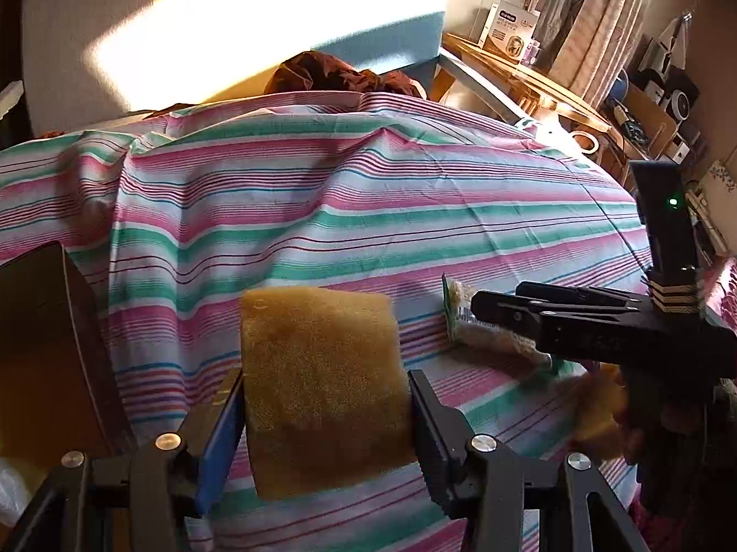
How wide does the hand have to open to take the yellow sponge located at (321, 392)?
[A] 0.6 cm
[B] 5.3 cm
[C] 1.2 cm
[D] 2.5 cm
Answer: [B] 5.3 cm
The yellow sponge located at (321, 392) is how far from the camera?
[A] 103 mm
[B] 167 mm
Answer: [A] 103 mm
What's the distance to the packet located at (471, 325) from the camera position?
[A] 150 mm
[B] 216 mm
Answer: [B] 216 mm
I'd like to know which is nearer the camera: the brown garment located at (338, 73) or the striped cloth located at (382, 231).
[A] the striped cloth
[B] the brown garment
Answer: [A] the striped cloth
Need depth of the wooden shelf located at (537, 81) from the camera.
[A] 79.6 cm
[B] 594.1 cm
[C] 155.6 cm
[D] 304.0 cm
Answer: [A] 79.6 cm
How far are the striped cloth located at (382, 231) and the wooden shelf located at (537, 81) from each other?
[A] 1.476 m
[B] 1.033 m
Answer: [B] 1.033 m
